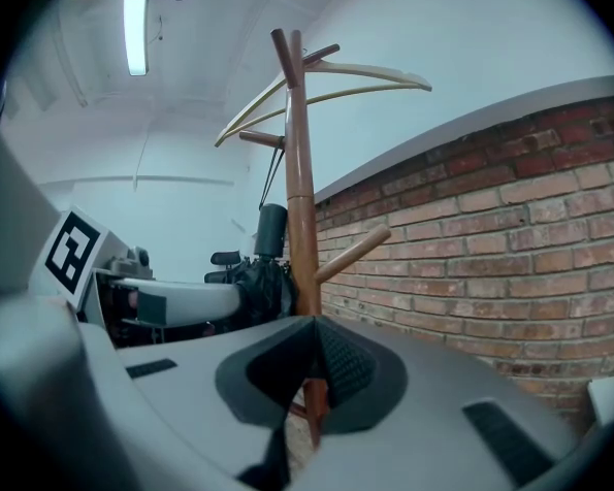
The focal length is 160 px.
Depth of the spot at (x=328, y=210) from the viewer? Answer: around 80.4 cm
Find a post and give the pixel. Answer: (x=299, y=182)
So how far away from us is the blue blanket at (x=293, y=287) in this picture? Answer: I don't see a blue blanket.
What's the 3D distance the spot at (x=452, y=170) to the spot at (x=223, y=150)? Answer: around 236.9 cm
